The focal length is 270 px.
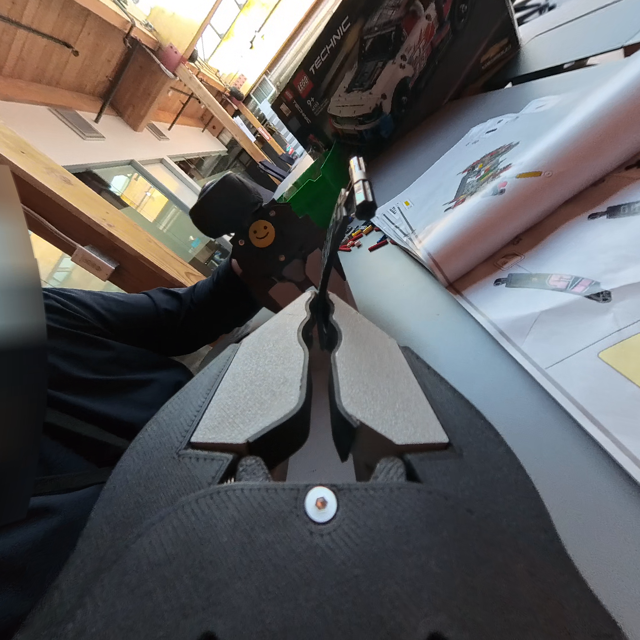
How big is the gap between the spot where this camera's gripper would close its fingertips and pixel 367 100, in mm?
671

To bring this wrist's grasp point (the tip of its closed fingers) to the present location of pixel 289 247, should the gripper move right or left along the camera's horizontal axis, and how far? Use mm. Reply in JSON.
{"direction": "left", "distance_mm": 28}

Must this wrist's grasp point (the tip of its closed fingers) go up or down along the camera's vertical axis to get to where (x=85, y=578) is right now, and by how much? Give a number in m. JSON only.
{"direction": "down", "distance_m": 0.056}

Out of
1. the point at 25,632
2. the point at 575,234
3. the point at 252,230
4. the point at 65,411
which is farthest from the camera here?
the point at 65,411

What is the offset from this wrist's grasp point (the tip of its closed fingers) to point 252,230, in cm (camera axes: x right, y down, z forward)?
(-6.4, -7.1, 10.2)

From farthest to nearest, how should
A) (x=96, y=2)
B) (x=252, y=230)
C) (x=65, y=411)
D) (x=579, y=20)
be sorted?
(x=96, y=2)
(x=579, y=20)
(x=65, y=411)
(x=252, y=230)

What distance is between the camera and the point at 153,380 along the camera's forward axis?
1.325 feet

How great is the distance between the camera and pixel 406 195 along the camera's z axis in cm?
40.9

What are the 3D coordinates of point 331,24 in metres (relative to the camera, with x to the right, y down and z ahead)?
(0.022, -0.582, 0.529)

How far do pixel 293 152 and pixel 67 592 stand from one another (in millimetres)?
5304

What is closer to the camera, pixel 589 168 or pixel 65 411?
pixel 589 168

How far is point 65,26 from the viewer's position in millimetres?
3054

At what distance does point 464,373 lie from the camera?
0.175 m

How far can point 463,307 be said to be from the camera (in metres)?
0.209

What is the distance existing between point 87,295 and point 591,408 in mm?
566

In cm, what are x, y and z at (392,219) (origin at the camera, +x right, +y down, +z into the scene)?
(9.8, -13.6, 36.6)

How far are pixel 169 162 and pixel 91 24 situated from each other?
1718 mm

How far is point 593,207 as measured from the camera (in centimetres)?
17.8

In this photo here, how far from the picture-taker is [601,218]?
16.9cm

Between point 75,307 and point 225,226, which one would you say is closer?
point 225,226

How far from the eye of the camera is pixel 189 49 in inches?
164.35

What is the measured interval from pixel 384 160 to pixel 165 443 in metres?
0.720

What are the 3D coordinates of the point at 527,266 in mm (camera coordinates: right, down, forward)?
(145, -37, 187)

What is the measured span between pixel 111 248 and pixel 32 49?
4.158 metres

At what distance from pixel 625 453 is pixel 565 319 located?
0.070m

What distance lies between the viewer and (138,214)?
3.670m

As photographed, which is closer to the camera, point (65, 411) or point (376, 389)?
point (376, 389)
